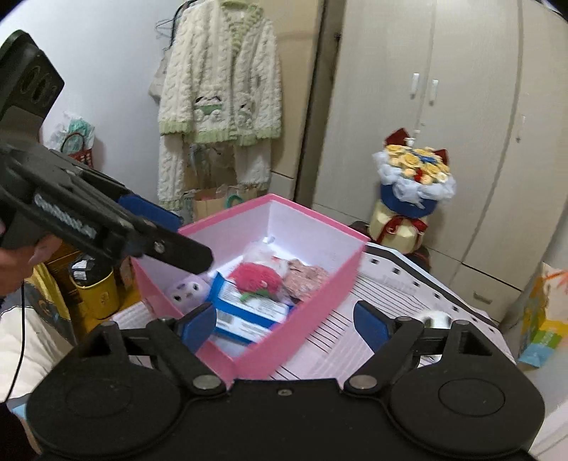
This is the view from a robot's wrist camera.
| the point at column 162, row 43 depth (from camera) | 1.04 m |
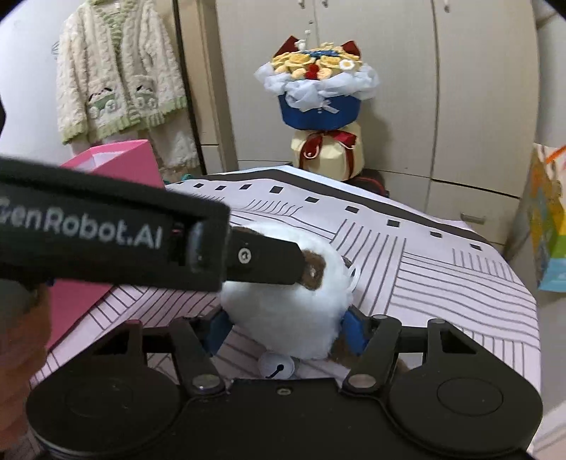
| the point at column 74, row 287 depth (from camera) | 0.18 m |
